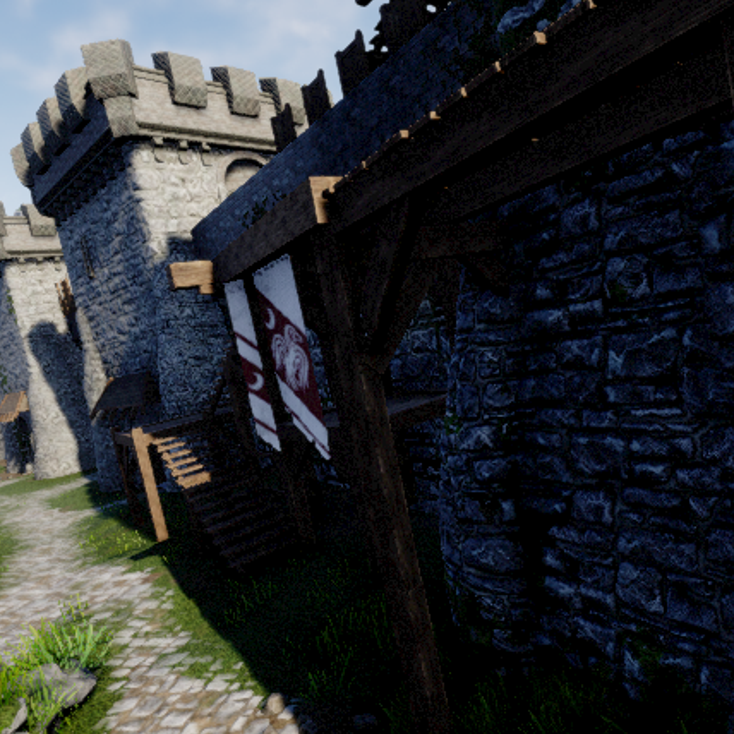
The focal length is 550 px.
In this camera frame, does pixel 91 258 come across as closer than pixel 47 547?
No

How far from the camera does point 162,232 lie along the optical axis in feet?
71.3

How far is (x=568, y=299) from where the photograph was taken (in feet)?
19.6

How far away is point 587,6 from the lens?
2.64 meters

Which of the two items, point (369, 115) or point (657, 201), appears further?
point (369, 115)

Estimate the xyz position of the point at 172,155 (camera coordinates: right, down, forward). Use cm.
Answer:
(-764, -837, 2235)

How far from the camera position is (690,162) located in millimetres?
4773

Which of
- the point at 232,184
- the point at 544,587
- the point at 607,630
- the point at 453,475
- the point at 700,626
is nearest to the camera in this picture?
the point at 700,626

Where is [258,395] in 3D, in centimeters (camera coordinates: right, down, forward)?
(-160, 43, 828)

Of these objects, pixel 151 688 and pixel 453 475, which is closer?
pixel 453 475

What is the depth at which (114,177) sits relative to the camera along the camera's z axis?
22621mm

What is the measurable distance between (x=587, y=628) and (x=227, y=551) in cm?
845

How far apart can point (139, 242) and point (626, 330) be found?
68.8 ft

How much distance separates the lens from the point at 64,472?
35939 mm

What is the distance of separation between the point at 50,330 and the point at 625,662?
3949 cm

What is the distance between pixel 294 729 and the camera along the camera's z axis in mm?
6433

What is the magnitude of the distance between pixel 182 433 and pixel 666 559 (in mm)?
13575

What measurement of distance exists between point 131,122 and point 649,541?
2207cm

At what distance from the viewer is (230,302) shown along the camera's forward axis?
822 centimetres

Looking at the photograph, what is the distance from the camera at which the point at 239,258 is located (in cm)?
733

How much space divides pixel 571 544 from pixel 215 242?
17995 mm

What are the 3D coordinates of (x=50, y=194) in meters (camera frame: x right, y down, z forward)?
(-14.68, -8.02, 26.64)

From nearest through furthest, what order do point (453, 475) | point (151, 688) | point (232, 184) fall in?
point (453, 475)
point (151, 688)
point (232, 184)
